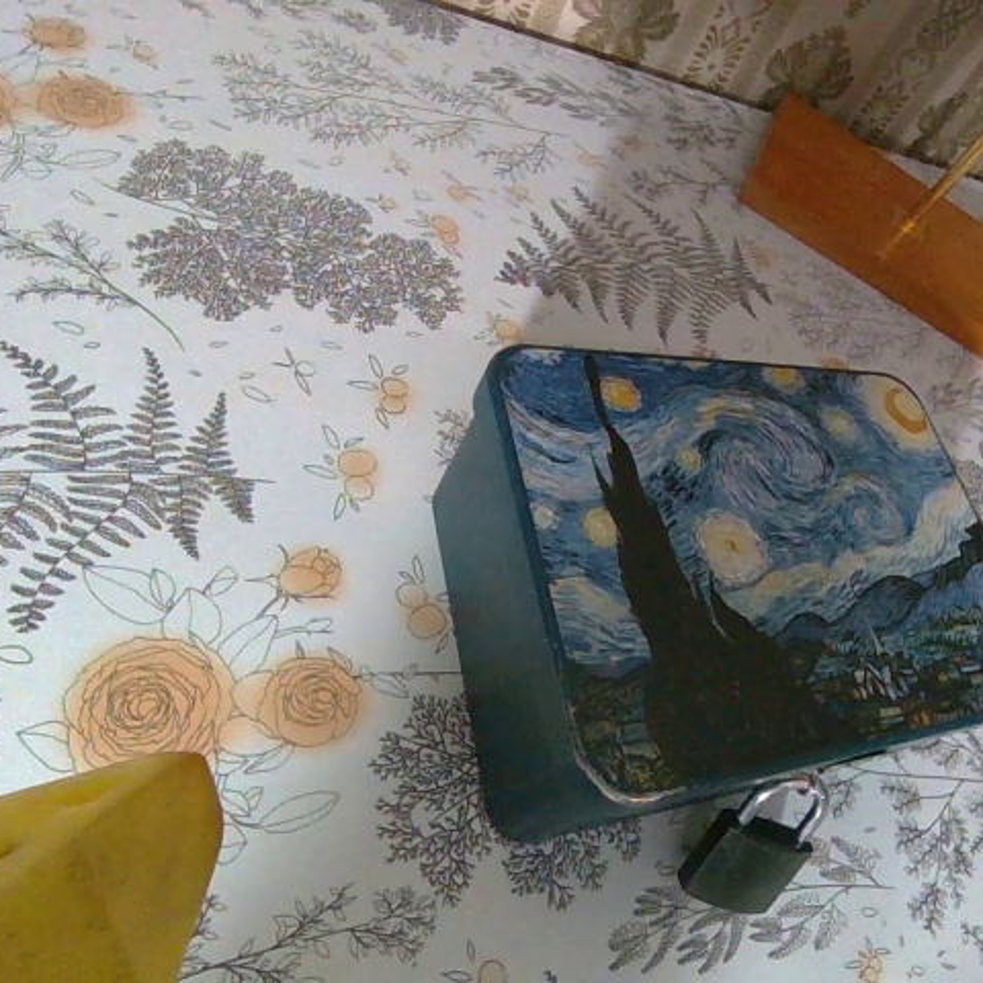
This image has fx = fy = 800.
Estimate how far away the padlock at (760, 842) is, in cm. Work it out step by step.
Real span ≈ 2.9 cm
Endpoints: (720, 813), (798, 870)
Span in pixels = √((798 - 720)² + (870 - 813)²) = 97 px
Distance from the camera = focal length × real span / span in pixels = 800 × 2.9 / 97 = 23.9 cm
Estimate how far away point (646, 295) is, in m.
0.385
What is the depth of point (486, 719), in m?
0.231
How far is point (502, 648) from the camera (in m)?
0.215
